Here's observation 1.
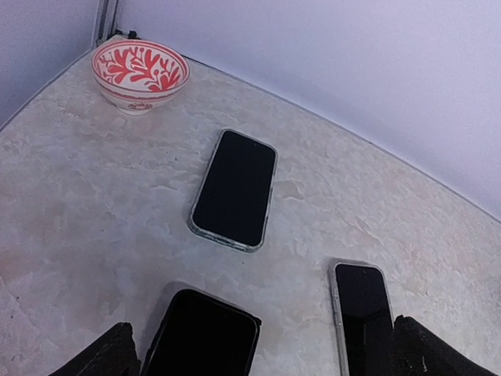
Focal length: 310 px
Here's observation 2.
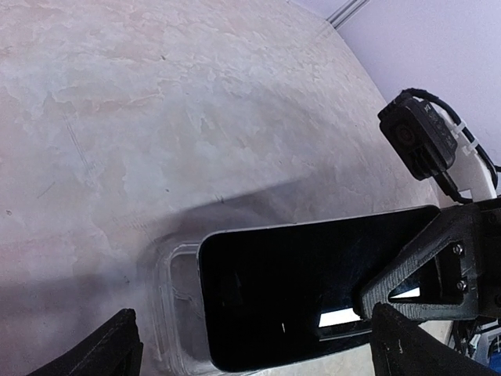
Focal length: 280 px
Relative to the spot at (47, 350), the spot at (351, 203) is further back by 7.5 inches.
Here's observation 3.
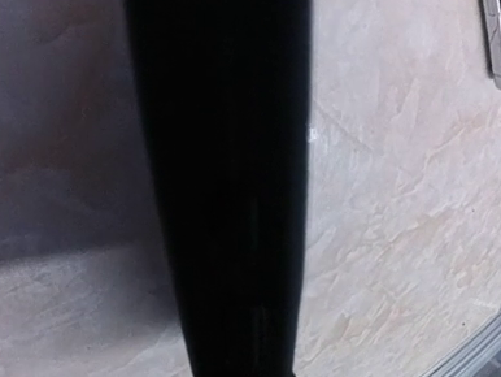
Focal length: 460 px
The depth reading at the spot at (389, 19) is 5.2 inches.
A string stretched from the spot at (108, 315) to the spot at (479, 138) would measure 7.1 inches.
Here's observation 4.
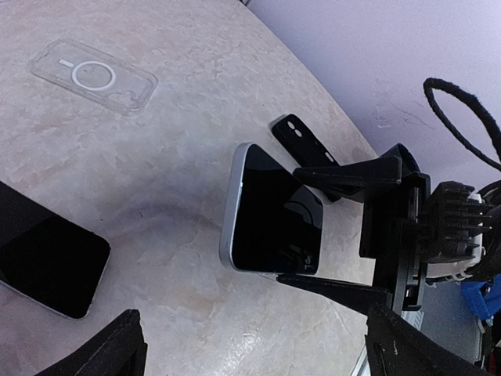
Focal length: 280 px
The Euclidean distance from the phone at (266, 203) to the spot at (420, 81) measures 24.1 inches.
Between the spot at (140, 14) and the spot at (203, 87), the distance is 7.6 inches.
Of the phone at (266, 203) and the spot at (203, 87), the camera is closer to the phone at (266, 203).
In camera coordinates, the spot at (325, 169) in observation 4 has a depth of 7.6 inches.
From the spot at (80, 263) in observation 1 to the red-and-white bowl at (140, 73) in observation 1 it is 9.9 inches.
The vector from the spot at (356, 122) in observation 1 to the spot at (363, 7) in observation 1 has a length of 8.6 inches.
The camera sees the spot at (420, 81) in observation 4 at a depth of 21.4 inches.
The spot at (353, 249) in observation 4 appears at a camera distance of 15.3 inches.
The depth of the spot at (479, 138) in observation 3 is 7.9 inches.
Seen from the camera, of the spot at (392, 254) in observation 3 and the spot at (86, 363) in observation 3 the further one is the spot at (392, 254) in observation 3.
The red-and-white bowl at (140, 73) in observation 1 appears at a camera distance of 14.1 inches.
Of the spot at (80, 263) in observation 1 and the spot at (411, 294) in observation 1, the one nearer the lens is the spot at (80, 263) in observation 1.
